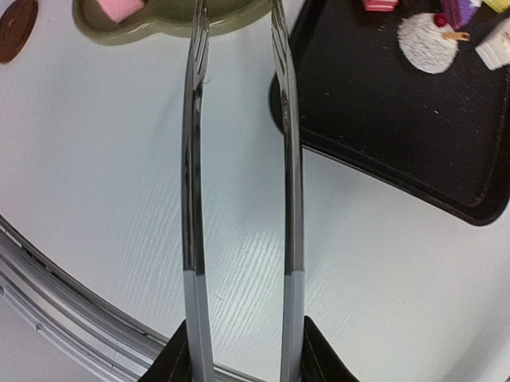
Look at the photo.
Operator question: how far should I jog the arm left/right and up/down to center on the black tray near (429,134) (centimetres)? 16.0 to the right, 4.3 up
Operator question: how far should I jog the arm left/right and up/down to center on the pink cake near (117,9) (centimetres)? 13.1 to the left, 15.8 up
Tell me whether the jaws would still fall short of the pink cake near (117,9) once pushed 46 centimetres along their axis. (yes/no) No
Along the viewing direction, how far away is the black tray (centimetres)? 20.2
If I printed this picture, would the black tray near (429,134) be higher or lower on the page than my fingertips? Higher
